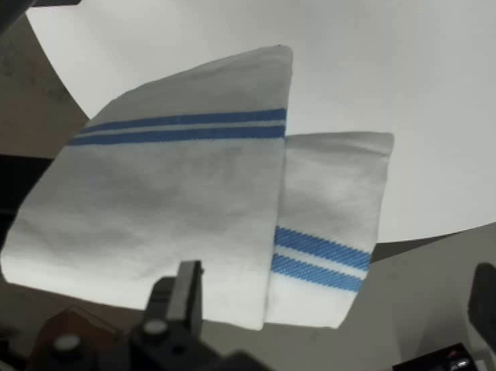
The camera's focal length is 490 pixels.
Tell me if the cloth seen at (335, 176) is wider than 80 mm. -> No
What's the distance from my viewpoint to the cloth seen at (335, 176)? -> Approx. 10.3 in
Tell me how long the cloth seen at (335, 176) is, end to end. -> Approx. 4.3 in
